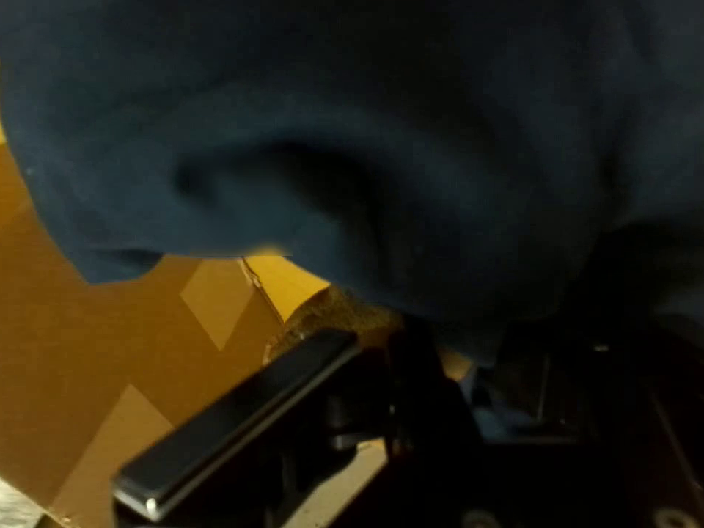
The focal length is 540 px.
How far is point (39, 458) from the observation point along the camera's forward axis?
32.9cm

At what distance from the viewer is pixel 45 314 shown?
0.343 metres

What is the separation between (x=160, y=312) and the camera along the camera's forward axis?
44.9 centimetres

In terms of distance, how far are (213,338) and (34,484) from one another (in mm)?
201

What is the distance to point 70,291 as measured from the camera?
36.2 cm

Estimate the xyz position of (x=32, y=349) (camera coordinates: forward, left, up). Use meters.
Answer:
(0.332, 0.196, -0.053)

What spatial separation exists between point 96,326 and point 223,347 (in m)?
0.149

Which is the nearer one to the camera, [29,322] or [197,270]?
[29,322]

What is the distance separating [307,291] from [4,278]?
26.4cm

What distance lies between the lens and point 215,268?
506 millimetres

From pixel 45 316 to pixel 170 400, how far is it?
14.6cm

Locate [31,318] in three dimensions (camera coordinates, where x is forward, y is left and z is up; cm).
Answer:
(33.3, 19.7, -3.4)

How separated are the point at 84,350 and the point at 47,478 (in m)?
0.083

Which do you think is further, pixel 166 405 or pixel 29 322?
pixel 166 405

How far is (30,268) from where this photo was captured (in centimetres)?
33.7

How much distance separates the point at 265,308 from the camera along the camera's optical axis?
0.558 metres

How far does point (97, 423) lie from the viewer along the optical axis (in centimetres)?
38.4

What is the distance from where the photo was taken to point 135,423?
1.380ft

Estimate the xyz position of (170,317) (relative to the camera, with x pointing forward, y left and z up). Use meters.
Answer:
(0.459, 0.155, -0.045)
